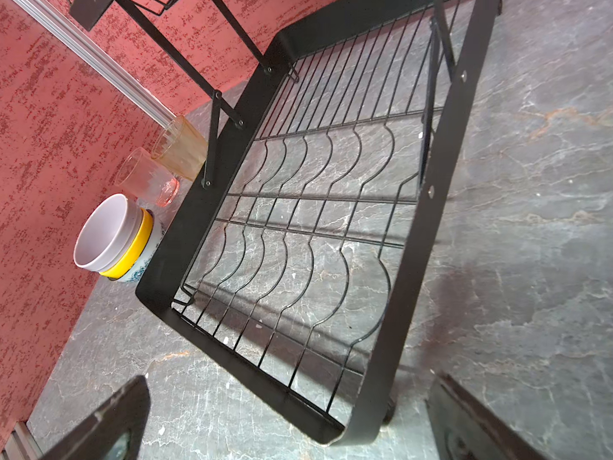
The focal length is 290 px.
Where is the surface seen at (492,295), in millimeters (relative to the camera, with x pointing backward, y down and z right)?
(-198, 40, 121)

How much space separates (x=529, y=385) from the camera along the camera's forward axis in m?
0.169

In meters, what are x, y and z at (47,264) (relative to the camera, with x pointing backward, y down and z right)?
(-0.567, 0.068, -0.551)

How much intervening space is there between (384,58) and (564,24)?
0.530 ft

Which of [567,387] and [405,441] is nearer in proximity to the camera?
[567,387]

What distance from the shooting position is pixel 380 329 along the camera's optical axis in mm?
158

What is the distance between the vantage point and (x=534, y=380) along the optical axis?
16.9 cm

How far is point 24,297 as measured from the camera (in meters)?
0.533

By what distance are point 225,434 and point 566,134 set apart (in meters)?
0.356

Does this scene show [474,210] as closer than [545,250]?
No

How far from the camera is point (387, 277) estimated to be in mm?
224

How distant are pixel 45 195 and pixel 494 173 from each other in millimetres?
782

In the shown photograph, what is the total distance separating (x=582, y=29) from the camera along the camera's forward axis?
9.77 inches

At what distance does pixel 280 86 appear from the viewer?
1.457 feet

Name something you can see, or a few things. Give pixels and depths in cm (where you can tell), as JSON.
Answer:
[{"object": "patterned bowl", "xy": [147, 261]}, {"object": "pink tumbler", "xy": [147, 177], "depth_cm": 50.3}, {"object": "lilac bowl", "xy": [108, 234]}, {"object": "amber tumbler", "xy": [182, 148], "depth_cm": 43.2}]

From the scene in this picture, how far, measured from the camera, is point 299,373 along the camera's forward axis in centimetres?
24.4

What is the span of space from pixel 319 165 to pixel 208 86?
16.7 centimetres

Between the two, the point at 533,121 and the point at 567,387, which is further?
the point at 533,121
